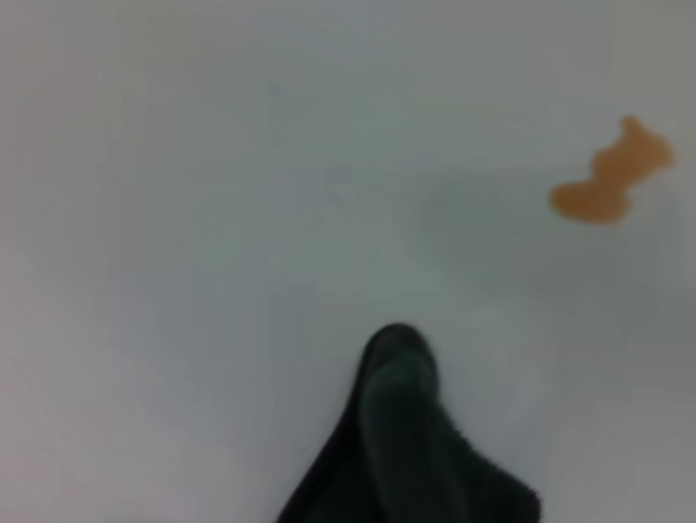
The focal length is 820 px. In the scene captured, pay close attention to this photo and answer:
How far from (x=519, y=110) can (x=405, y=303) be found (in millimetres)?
113

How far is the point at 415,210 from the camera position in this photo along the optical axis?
33.1 cm

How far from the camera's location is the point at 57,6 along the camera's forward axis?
1.303 ft

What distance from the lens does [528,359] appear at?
29.4 centimetres

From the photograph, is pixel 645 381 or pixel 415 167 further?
pixel 415 167

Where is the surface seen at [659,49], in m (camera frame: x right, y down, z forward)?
(0.145, -0.099, 0.384)

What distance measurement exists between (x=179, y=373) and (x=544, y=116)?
0.192 meters

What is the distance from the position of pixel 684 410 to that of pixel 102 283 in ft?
0.702

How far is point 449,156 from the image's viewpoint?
347 millimetres

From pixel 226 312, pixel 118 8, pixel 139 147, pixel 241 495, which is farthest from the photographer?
pixel 118 8

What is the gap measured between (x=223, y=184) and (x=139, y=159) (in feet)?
0.127

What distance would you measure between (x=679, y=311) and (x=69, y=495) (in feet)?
0.731

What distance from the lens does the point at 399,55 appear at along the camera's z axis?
0.381 m

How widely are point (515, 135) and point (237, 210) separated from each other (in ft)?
0.407

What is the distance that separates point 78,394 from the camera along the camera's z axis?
0.936 feet

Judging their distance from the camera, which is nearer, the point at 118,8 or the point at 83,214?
the point at 83,214

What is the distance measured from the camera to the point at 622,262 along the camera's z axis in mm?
317

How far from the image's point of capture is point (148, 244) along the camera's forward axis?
32.1 centimetres

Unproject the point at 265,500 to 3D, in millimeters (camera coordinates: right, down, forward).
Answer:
(-27, 77, 265)

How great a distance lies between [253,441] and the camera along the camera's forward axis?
0.906ft

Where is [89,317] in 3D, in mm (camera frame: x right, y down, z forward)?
(-95, 21, 302)

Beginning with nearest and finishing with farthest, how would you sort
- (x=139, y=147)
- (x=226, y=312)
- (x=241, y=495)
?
(x=241, y=495) < (x=226, y=312) < (x=139, y=147)

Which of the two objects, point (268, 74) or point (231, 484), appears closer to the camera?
point (231, 484)
